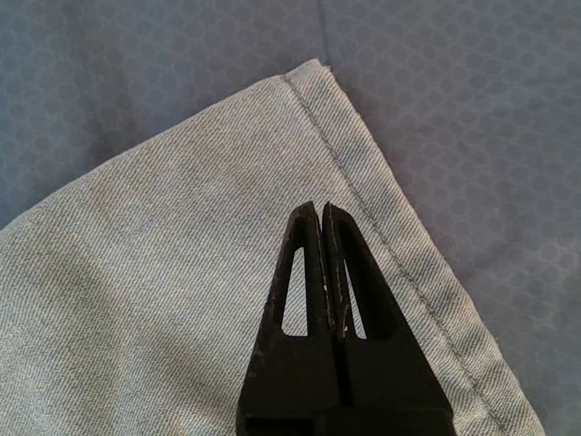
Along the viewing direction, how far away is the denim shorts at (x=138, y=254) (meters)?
0.156
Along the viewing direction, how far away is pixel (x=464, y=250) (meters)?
0.157
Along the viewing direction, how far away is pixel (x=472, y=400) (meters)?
0.158
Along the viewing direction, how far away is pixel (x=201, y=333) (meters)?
0.160
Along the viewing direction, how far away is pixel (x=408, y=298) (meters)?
0.158
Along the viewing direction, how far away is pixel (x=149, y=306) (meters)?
0.158
